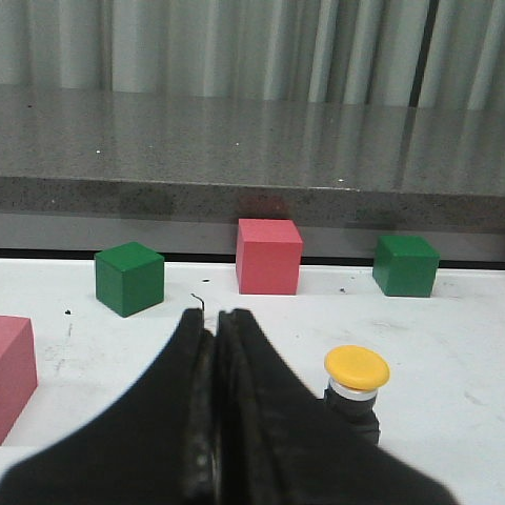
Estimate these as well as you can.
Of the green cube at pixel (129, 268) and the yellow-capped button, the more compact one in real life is the yellow-capped button.
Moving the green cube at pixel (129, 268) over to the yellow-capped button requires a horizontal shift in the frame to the right.
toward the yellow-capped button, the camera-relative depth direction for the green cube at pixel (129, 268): closer
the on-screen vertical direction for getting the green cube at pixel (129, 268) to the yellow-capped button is down
